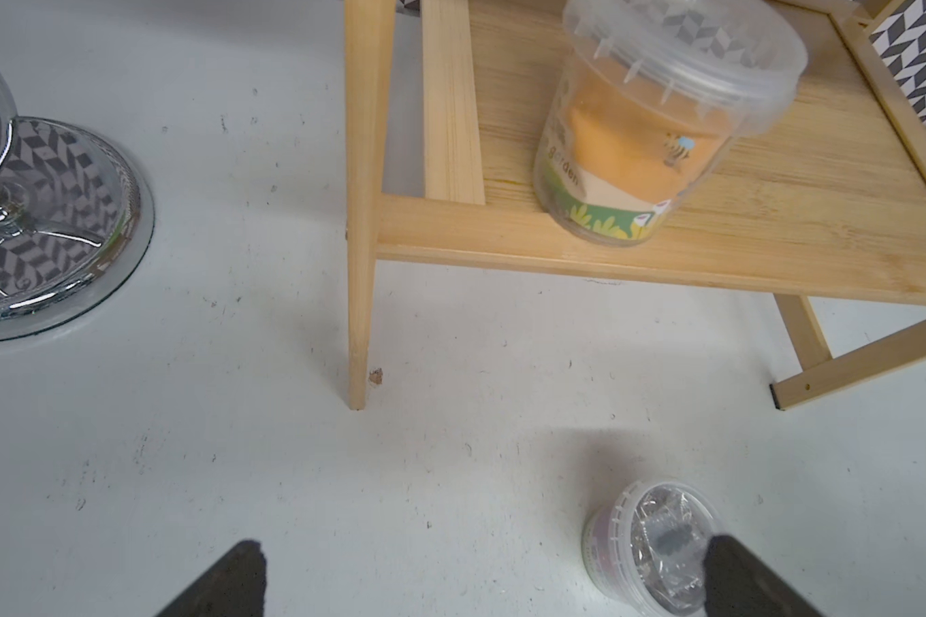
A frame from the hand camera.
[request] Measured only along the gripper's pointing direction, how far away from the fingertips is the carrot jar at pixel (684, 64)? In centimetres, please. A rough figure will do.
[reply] 6 centimetres
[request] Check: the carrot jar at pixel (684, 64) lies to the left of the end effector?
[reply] no
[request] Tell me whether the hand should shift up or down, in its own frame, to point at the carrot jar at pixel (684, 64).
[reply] up
